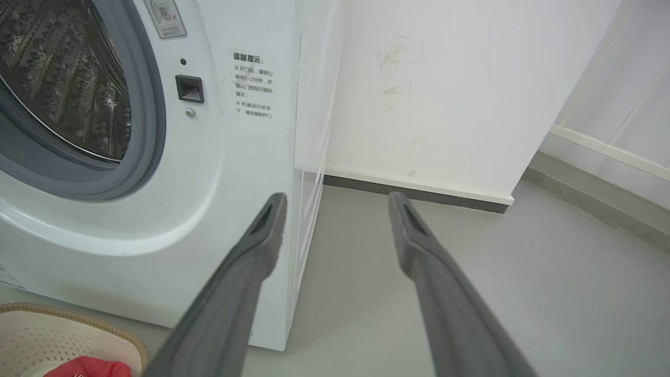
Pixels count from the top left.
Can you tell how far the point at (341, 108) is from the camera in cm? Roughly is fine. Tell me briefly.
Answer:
About 82 centimetres.
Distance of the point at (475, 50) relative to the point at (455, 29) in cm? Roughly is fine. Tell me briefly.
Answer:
Approximately 8 centimetres.
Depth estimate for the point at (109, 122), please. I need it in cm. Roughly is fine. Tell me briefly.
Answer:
About 57 centimetres from the camera.
